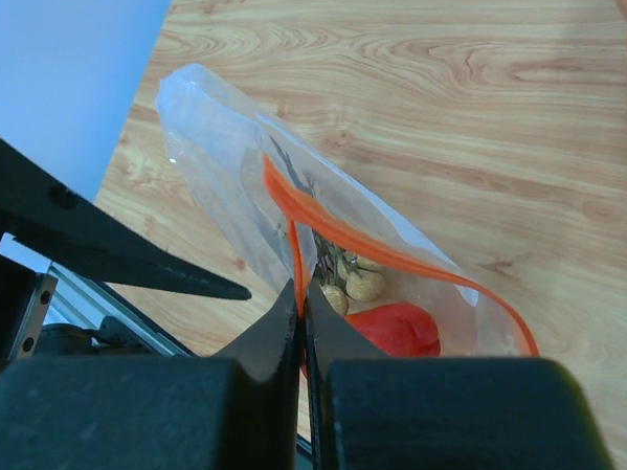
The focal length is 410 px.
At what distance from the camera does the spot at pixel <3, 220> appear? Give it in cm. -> 12.0
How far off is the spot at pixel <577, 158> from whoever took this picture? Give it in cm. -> 29.4
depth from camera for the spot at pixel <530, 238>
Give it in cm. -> 30.0
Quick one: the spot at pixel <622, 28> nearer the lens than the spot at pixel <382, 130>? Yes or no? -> Yes.
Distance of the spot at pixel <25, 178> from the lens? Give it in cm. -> 12.1
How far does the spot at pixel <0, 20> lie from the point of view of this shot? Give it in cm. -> 52.9
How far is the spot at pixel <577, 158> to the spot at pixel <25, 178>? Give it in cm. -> 33.1
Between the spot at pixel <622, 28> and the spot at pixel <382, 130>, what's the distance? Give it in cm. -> 18.9
